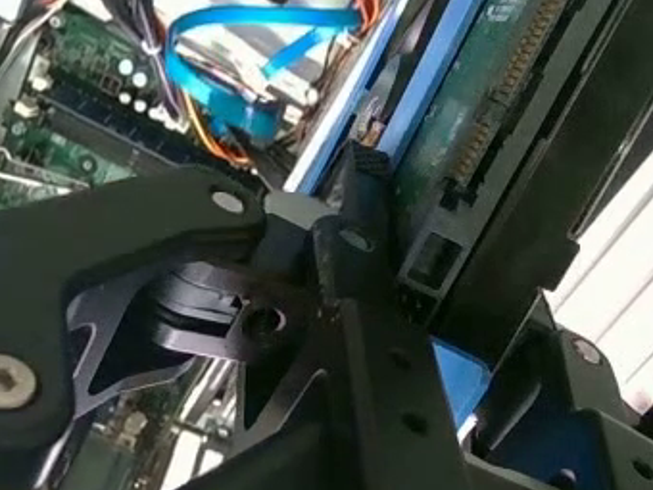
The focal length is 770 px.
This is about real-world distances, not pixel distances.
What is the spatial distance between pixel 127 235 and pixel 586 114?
0.218 ft

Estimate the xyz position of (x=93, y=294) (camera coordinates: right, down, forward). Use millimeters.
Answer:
(-26, 6, 88)

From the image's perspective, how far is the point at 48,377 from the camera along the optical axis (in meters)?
0.071

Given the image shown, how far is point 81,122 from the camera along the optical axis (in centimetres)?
43.6

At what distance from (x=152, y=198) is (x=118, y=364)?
0.075 feet

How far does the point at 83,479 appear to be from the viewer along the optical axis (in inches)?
19.21

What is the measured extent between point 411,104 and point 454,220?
1.88 inches

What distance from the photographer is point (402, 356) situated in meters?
0.091

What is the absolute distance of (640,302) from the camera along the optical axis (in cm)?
50.3

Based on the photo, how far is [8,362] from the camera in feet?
0.231

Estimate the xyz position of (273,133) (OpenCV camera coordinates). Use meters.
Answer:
(-0.017, -0.036, 0.251)

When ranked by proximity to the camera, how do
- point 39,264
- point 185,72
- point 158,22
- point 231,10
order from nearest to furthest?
point 39,264
point 185,72
point 231,10
point 158,22

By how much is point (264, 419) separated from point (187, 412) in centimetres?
37.9

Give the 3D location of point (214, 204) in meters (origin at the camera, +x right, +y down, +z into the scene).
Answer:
(-0.016, -0.006, 0.109)

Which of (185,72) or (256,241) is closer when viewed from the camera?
(256,241)

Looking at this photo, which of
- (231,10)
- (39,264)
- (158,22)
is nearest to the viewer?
(39,264)

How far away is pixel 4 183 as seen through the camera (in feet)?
1.573

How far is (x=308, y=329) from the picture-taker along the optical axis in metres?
0.111

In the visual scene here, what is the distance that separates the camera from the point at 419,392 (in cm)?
8.6

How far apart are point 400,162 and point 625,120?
0.051m

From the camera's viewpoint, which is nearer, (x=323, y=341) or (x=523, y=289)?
(x=323, y=341)

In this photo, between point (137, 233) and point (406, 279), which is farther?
point (406, 279)
